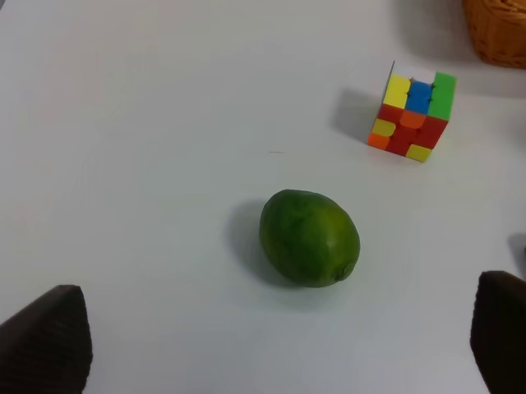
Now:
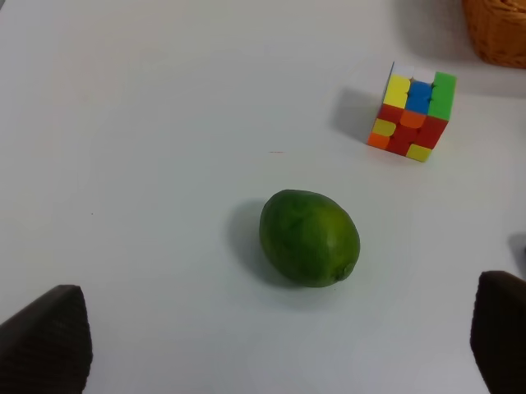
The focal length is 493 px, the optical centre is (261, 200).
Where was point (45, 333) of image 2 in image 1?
on the gripper
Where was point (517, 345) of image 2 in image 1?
on the gripper
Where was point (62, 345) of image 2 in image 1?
on the gripper
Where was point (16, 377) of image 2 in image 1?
on the gripper
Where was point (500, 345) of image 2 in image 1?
on the gripper
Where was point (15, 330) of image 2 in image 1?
on the gripper
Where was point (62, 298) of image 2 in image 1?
on the gripper
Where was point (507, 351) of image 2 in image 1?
on the gripper
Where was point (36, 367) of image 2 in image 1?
on the gripper
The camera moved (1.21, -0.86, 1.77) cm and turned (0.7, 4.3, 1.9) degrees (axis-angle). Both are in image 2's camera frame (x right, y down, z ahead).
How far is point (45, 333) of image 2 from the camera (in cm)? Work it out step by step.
In image 1: it moves with the camera, so can't triangulate
Depth: about 10.1 cm
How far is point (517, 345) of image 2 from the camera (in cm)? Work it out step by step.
In image 1: it moves with the camera, so can't triangulate
Depth: about 9.8 cm
